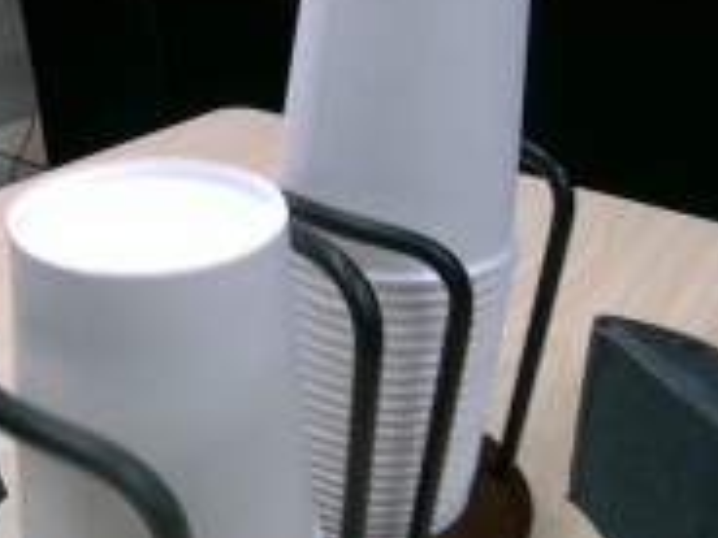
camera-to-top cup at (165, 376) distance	14.8cm.
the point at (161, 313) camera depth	14.3cm.
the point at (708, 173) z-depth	97.5cm.
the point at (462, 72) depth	21.5cm.
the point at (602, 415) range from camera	10.0cm.
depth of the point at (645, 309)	45.5cm.
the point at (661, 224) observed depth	55.1cm.
